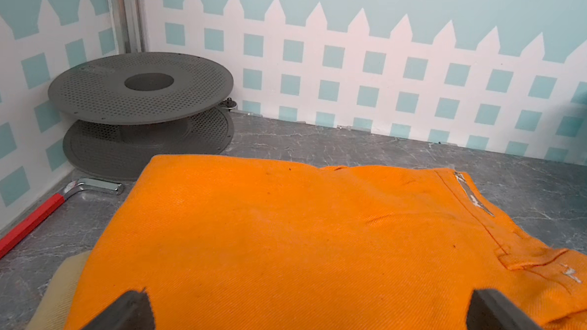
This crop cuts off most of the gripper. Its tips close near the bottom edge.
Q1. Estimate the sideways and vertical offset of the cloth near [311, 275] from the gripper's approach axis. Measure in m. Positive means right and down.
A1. [+0.005, +0.090]

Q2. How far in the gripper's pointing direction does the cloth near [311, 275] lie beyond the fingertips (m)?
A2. 0.087

